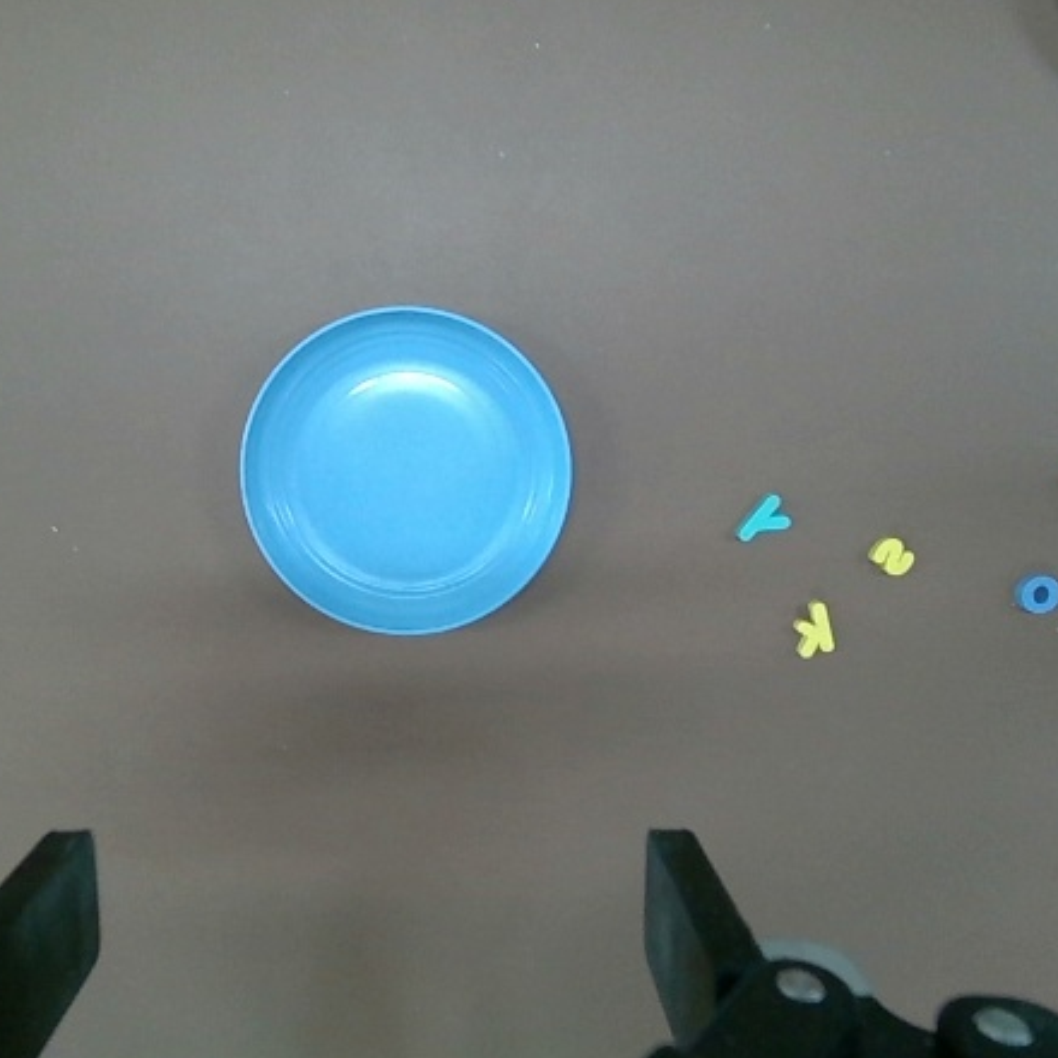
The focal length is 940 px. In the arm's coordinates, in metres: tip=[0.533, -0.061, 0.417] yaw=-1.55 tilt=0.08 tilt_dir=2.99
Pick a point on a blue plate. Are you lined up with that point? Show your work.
Blue plate: at (407, 441)
Spot straight below the gripper: (426, 483)
Gap right in the picture ≈ -0.010 m
Gap up in the picture ≈ 0.026 m
Picture right, in the arm's axes = (cos(yaw), sin(yaw)) = (cos(-1.55), sin(-1.55)) = (0.021, -1.000)
Picture up, in the arm's axes = (-sin(yaw), cos(yaw)) = (1.000, 0.021)
Move = gap right × picture right + gap up × picture up = -0.010 × (0.021, -1.000) + 0.026 × (1.000, 0.021) = (0.026, 0.011) m
New position = tip + move = (0.533, -0.061) + (0.026, 0.011) = (0.559, -0.050) m
Length of the move = √(0.026² + 0.011²) = 0.028 m
Lined up (within 0.02 m)? 0.028 ≥ 0.02, so no
